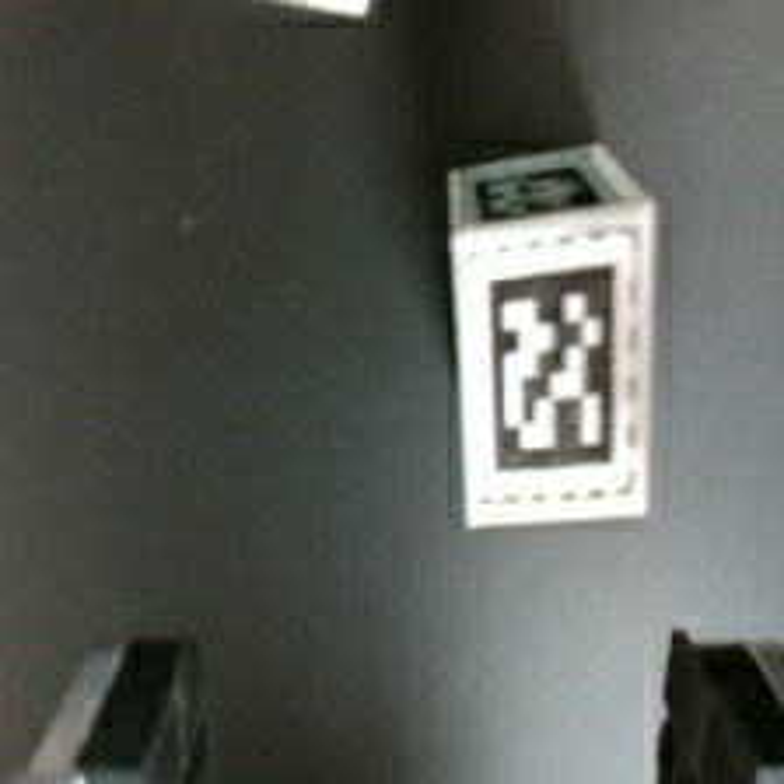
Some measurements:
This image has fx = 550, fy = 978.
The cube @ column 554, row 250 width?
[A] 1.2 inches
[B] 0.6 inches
A
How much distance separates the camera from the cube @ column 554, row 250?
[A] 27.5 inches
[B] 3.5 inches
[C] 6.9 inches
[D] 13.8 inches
B
